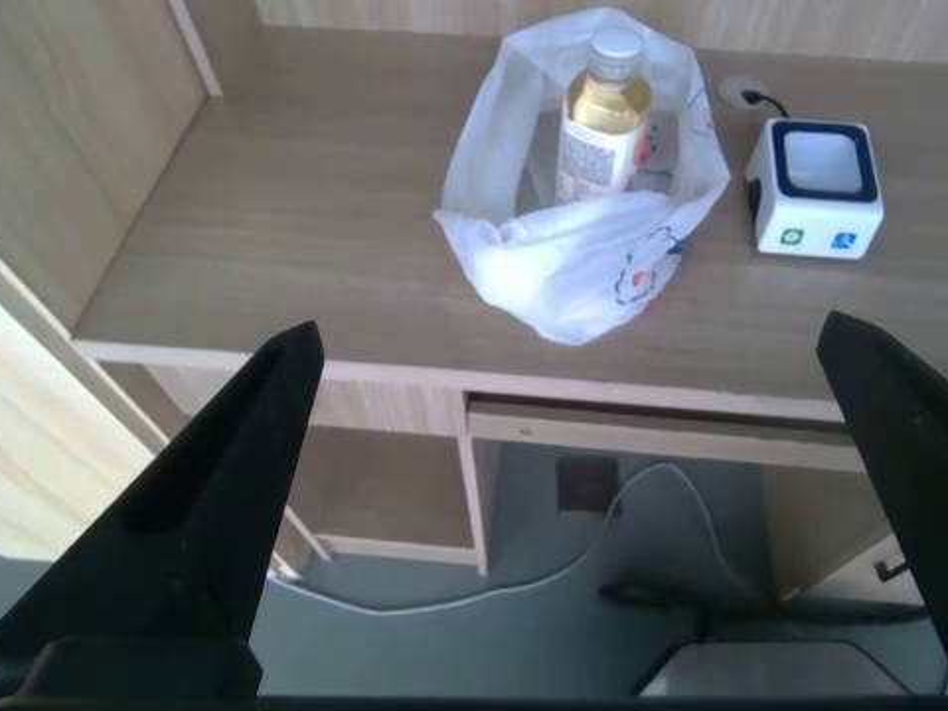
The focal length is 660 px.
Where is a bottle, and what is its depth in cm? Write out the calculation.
Pixel: (601, 157)
Edge pixels: (562, 114), (647, 120)
Apparent size = √((647 − 562)² + (120 − 114)²) = 85 px
True size ≈ 6.4 cm
Depth = focal length × true size ÷ apparent size = 660 × 6.4 ÷ 85 = 49.7 cm
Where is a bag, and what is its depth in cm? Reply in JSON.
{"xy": [571, 265], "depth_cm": 47.3}
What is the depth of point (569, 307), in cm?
49.2
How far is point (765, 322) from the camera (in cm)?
55.4
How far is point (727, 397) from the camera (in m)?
0.52
